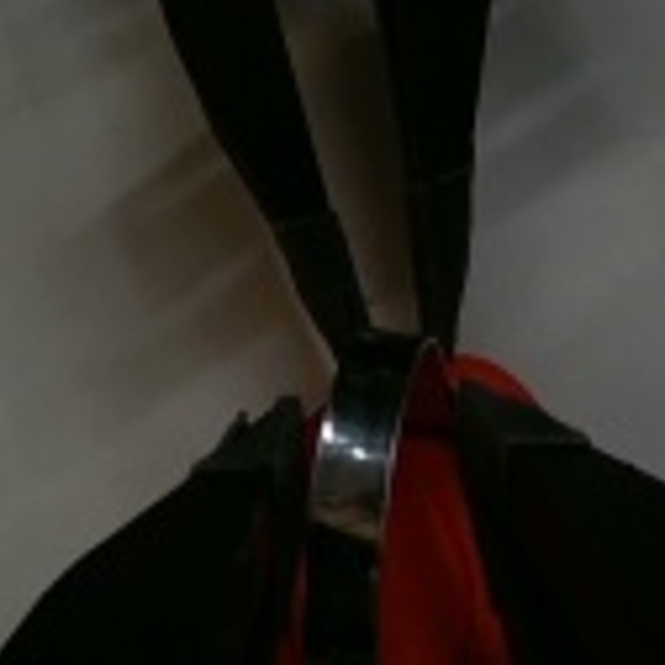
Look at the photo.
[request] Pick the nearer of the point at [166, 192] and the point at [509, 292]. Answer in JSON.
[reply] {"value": "point at [509, 292]"}
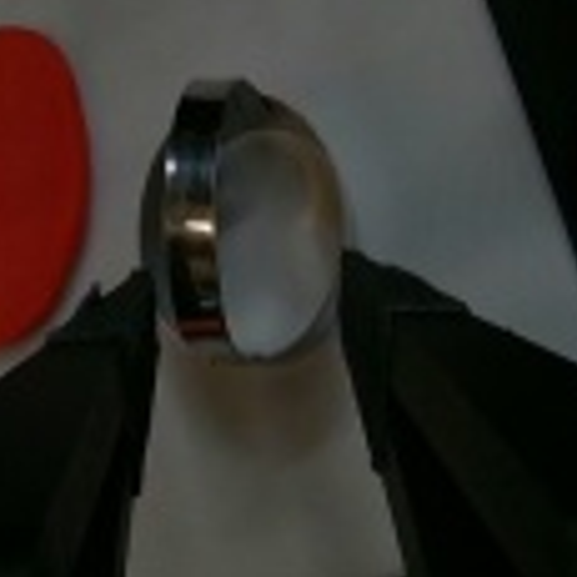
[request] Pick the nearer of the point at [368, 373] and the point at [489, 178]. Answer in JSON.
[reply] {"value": "point at [368, 373]"}
